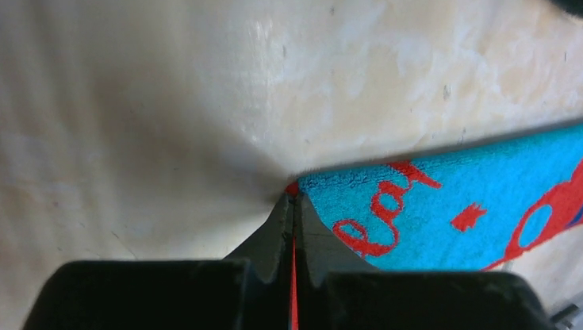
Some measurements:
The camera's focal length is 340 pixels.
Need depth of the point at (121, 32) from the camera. ~9.6 centimetres
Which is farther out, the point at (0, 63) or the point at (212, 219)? the point at (212, 219)
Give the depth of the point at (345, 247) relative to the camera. ~8.9 centimetres
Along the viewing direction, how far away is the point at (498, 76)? ~18.6 centimetres
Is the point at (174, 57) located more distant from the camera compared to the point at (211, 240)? no
